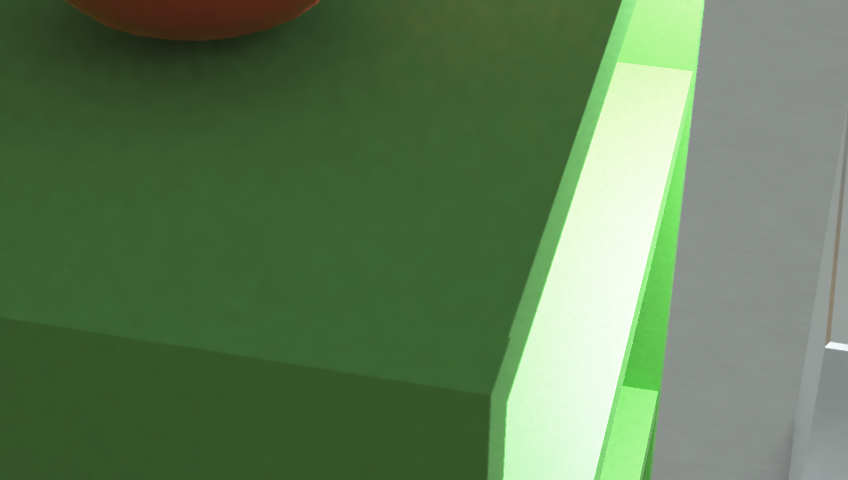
- Depth comparison between the spot at pixel (671, 32) and the spot at pixel (519, 145): which is farther? Reply in plain English.
- The more distant is the spot at pixel (671, 32).
- How far is it from the spot at pixel (595, 441) over to the spot at pixel (337, 68)? Reply in plain English.
- About 18.3 cm.
- If you measured straight from the spot at pixel (94, 248) to the spot at pixel (153, 56) with a ruler, what would you get? Reply in plain English.
- Around 6.7 cm.
- How far from the camera would you say the spot at pixel (346, 93) is? Reply in plain English.
- I'd estimate 33.3 cm.
- Depth ordering question: the spot at pixel (94, 248) in front of the spot at pixel (595, 441) relative to the camera? Yes or no?
- Yes.
- How much distance separates the camera from the spot at pixel (337, 68)? Reply in plain English.
- Close to 34.1 cm.
- What's the camera's distance to the spot at pixel (153, 56)? Reply in plain English.
- Roughly 34.5 cm from the viewpoint.
